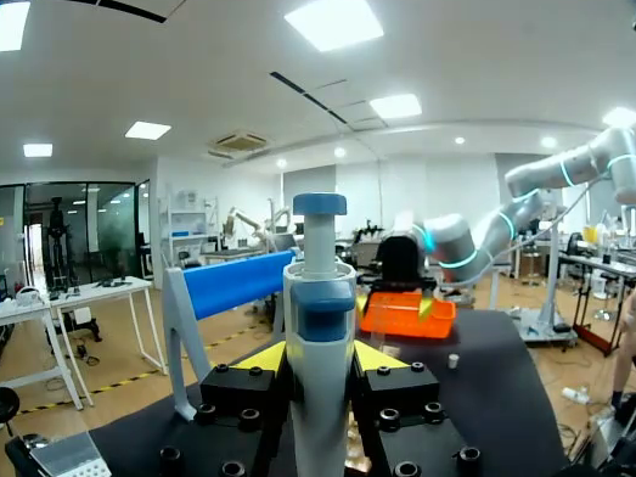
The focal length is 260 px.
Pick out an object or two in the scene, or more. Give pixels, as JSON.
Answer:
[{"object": "pipette", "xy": [319, 308]}]

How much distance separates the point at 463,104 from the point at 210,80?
10.236 feet

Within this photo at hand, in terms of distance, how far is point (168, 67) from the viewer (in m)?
1.745

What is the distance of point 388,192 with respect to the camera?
5.510 metres

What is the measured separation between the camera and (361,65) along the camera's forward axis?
6.985ft

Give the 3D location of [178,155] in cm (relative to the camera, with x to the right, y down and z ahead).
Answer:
(-277.7, -168.1, 442.0)

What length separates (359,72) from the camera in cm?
227.3

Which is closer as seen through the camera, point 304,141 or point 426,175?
point 304,141

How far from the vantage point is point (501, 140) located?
3.612 meters

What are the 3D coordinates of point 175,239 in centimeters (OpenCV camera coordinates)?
(-252.6, -0.5, 410.2)

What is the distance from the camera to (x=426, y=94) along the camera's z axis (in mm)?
2631

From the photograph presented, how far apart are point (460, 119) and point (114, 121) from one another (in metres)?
4.999

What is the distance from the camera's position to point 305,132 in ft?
13.475

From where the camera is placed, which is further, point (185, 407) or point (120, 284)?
point (120, 284)

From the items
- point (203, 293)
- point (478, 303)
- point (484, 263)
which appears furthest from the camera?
point (478, 303)

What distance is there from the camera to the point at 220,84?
7.519ft

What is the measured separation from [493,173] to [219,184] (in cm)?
592.7

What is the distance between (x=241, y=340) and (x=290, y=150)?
11.751 ft
